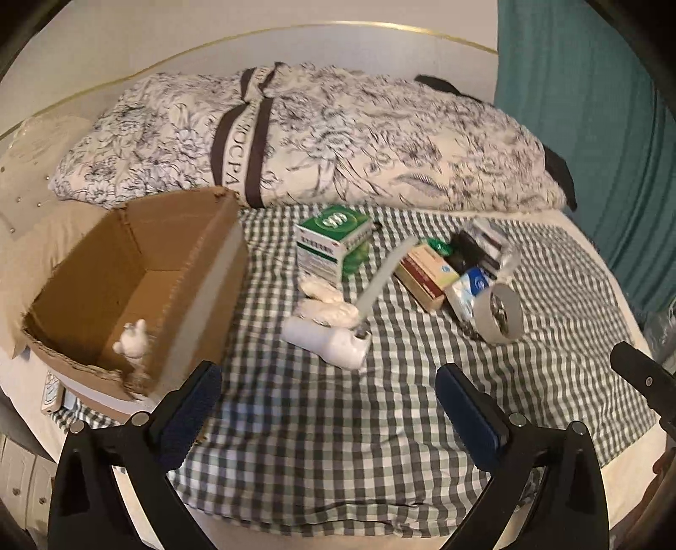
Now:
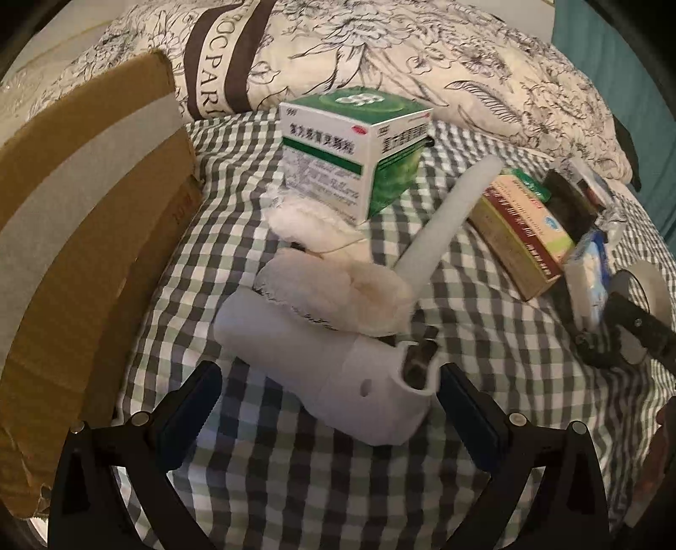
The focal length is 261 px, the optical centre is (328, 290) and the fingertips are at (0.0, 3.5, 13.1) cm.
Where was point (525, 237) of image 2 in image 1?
[422, 281]
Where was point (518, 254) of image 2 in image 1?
[419, 290]
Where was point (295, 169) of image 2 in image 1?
[303, 259]
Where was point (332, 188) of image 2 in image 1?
[323, 269]
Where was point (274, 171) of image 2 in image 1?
[289, 257]
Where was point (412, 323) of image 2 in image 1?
[362, 324]
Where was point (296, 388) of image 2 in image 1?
[316, 350]
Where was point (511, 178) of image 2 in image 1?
[423, 247]
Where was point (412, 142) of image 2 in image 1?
[362, 240]
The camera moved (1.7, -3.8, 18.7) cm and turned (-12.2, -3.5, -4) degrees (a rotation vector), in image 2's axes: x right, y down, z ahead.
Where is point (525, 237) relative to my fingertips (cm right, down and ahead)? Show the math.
In image 1: (422, 281)
Lens distortion: too large to triangulate
Estimated depth ≈ 14.0 cm
Right of the camera ≈ 13.6 cm
Down from the camera ≈ -3.6 cm
From the fingertips = (right, down, depth) - fingertips = (13.6, -3.6, 14.0) - (0.0, 3.5, 13.1) = (13.6, -7.1, 0.9) cm
Between the fingers? no
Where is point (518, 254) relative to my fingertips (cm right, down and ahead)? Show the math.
In image 1: (419, 290)
Lens distortion: too large to triangulate
Estimated depth ≈ 14.2 cm
Right of the camera ≈ 12.9 cm
Down from the camera ≈ -2.4 cm
From the fingertips = (right, down, depth) - fingertips = (12.9, -2.4, 14.2) - (0.0, 3.5, 13.1) = (12.9, -5.9, 1.1) cm
Between the fingers? no
